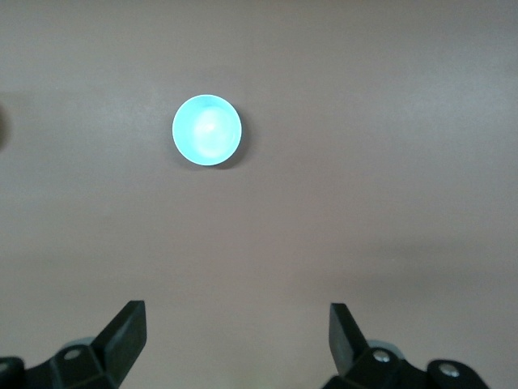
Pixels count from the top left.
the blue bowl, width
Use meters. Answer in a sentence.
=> It's about 0.120 m across.
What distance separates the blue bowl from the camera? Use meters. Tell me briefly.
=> About 0.570 m from the camera.
